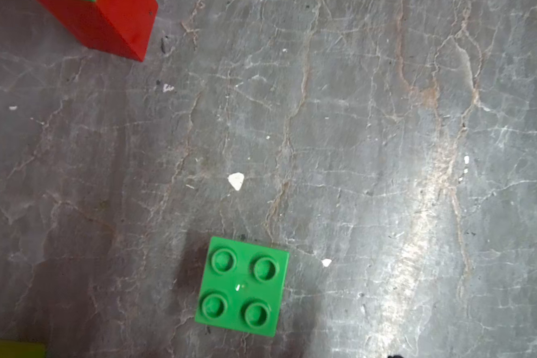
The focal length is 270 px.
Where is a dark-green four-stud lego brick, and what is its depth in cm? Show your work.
Pixel: (242, 281)
Edge pixels: (202, 278), (282, 294)
Span in pixels = sqrt((282 - 202)^2 + (294 - 278)^2) = 82 px
True span ≈ 3.1 cm
Depth = focal length * true span / span in pixels = 270 * 3.1 / 82 = 10.2 cm
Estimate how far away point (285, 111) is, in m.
0.15
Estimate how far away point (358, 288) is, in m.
0.15
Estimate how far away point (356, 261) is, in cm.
14.8
